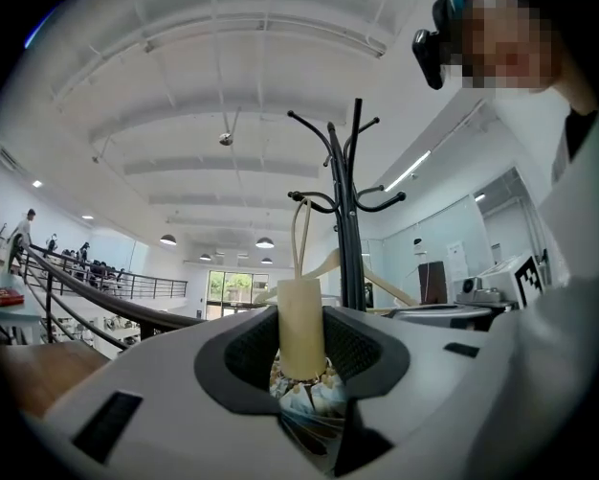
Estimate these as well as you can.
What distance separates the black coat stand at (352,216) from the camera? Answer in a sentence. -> The camera sees the black coat stand at (352,216) at a depth of 0.30 m.
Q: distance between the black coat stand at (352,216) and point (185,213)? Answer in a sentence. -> The black coat stand at (352,216) and point (185,213) are 5.61 m apart.
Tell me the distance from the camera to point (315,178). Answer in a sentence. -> The distance from the camera to point (315,178) is 3.45 m.
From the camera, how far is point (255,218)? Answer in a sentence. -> The distance between the lens and point (255,218) is 4.84 m.
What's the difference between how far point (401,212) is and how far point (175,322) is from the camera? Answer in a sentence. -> Along the optical axis, point (401,212) lies beyond point (175,322) by 2.61 m.
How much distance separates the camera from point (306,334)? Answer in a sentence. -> Point (306,334) appears at a camera distance of 0.10 m.
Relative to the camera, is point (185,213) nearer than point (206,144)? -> no
